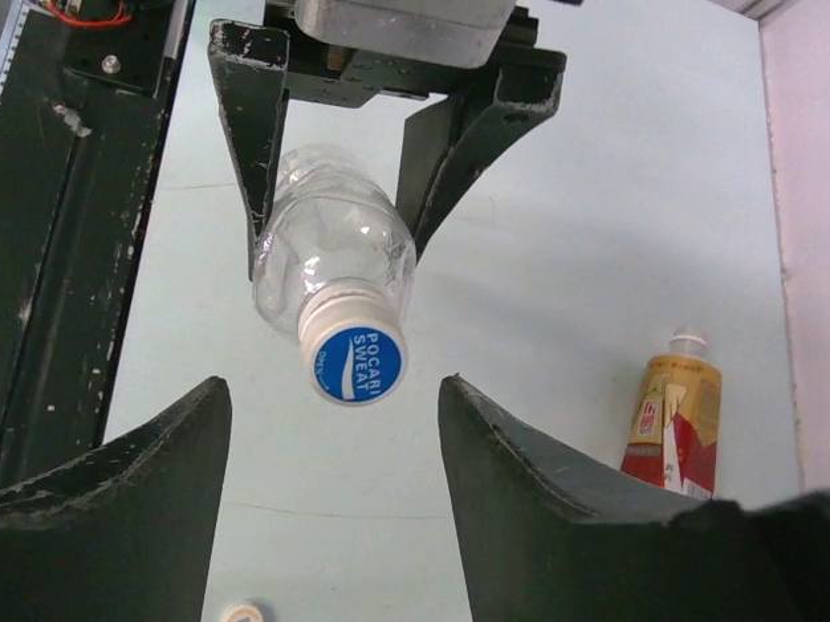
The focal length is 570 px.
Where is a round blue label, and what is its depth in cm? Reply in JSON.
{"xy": [359, 354], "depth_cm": 15.8}
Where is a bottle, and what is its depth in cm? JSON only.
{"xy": [336, 246], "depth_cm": 19.1}
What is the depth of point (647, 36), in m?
0.68
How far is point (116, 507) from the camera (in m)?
0.07
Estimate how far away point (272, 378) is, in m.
0.45
